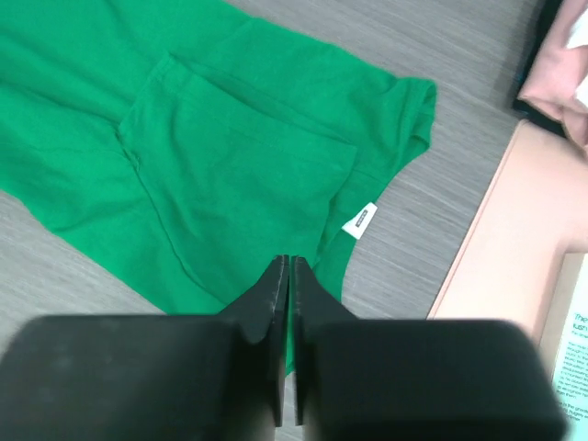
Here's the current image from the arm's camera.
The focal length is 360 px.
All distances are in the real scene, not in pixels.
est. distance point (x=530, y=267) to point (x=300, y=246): 19.2cm.
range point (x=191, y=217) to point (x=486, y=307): 24.8cm.
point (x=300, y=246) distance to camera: 27.6cm.
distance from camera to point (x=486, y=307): 29.3cm.
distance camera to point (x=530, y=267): 29.5cm.
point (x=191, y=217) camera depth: 27.3cm.
